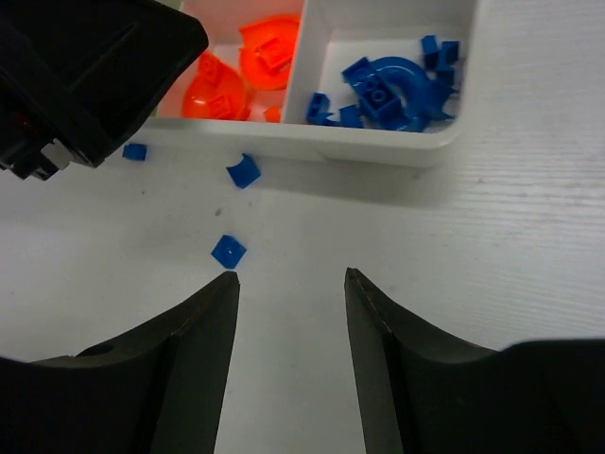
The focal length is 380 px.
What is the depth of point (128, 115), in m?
0.147
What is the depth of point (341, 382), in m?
0.208
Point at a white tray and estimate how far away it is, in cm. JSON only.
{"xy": [341, 32], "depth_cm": 22.5}
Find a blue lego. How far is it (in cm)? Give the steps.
Location: (230, 251)
Edges: (221, 263), (236, 240)
Apparent size = sqrt((236 - 221)**2 + (263 - 240)**2) = 27 px
Physical size ~ 1.7 cm
Depth = focal length * physical size / apparent size = 380 * 1.7 / 27 = 23.9 cm
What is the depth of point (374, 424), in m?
0.088
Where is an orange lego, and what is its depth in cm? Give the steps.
Location: (269, 38)
Edges: (267, 90), (270, 18)
Apparent size = sqrt((270 - 267)**2 + (90 - 18)**2) = 72 px
Physical size ~ 4.5 cm
Depth = focal length * physical size / apparent size = 380 * 4.5 / 72 = 23.8 cm
